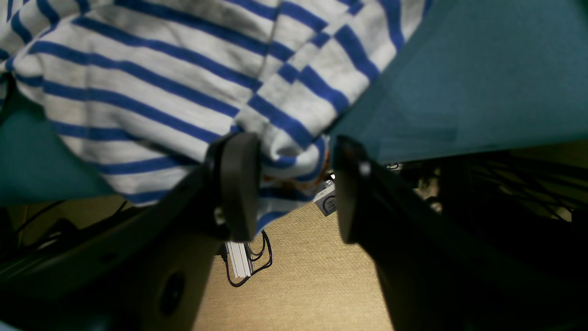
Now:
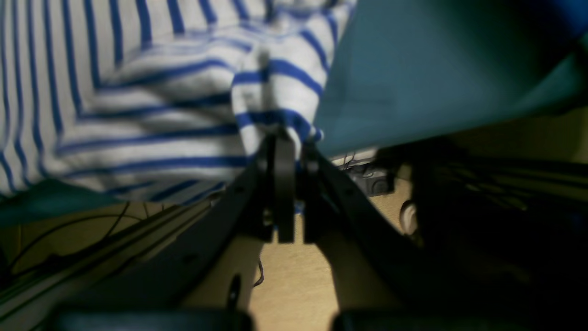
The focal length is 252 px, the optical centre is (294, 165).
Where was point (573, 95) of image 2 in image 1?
out of view
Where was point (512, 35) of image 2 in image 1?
out of view
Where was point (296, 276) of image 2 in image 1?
[305, 263]
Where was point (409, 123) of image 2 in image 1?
[553, 119]
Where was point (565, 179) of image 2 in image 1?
out of view
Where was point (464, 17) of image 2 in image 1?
out of view
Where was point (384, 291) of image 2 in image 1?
on the gripper
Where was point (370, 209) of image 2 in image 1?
on the gripper
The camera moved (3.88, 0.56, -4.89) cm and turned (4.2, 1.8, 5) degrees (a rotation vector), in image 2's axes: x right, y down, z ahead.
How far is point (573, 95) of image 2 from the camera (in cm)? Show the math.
In image 1: out of view, so can't triangulate
Depth by eye ≈ 17.1 cm
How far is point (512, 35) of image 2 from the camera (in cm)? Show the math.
In image 1: out of view, so can't triangulate
Depth by eye ≈ 16.4 cm
